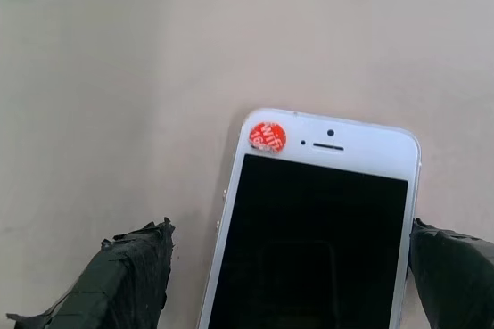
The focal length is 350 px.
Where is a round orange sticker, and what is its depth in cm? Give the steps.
Location: (268, 136)
Edge pixels: (249, 137), (285, 137)
Apparent span = 285 - 249 = 36 px
Actual span ≈ 1.1 cm
Depth = focal length · actual span / apparent span = 350 · 1.1 / 36 = 10.7 cm
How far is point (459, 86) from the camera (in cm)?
11.5
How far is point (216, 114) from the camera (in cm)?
11.8
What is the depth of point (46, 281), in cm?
11.0
